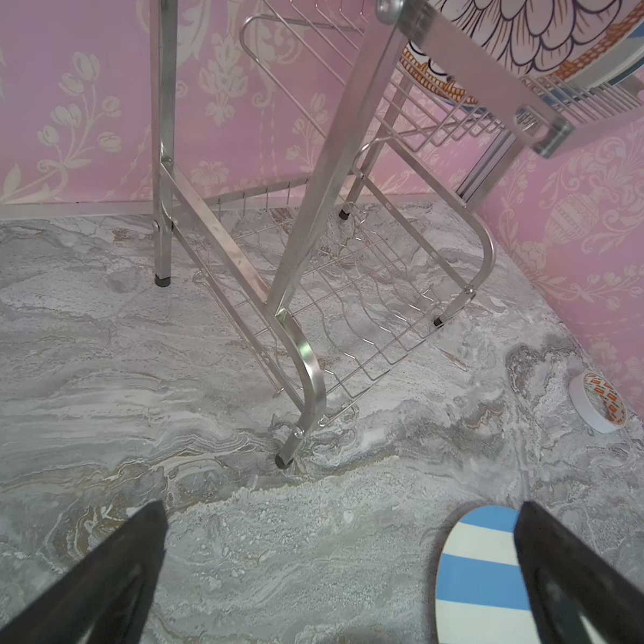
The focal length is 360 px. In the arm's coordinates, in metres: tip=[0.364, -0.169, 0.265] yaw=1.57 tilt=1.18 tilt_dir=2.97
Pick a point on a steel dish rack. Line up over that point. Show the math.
Steel dish rack: pixel (331, 283)
Where the gripper would land: (210, 595)
Error right in the image ≈ 0.094 m
Error up in the image ≈ 0.335 m
Image right, in the arm's axes = (cos(yaw), sin(yaw)) = (cos(1.57), sin(1.57)) = (0.001, 1.000)
Image up, in the arm's axes = (-sin(yaw), cos(yaw)) = (-1.000, 0.001)
Move = error right · image right + error up · image up = 0.094 · (0.001, 1.000) + 0.335 · (-1.000, 0.001) = (-0.335, 0.094) m
Goal = tip + move = (0.364, -0.169) + (-0.335, 0.094) = (0.029, -0.075) m
Length of the move = √((-0.335)² + 0.094²) = 0.348 m
Lined up to begin with (within 0.02 m)? 0.348 ≥ 0.02, so no
